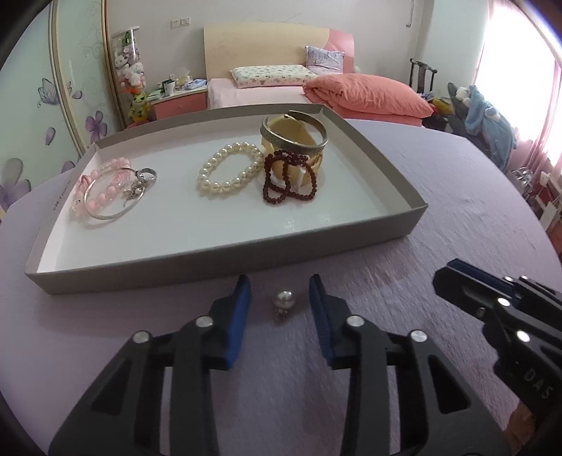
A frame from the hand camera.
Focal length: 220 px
What's the z-distance of the nightstand near (179,100) from the camera (cm)?
131.2 centimetres
dist the nightstand near (179,100) to the grey shallow box near (225,254) (cm)?
173.9 centimetres
Checking: how far is the orange duvet near (369,95) from my camera right now (cm)?
86.2 centimetres
Which object has the greater depth, the spot at (148,75) or the pearl earring near (283,304)?
the spot at (148,75)
how far away is the grey shallow box near (225,254) from the camera in this shot
[cm]
10.6 centimetres
closer to camera: the spot at (158,290) or the spot at (403,199)?
the spot at (158,290)
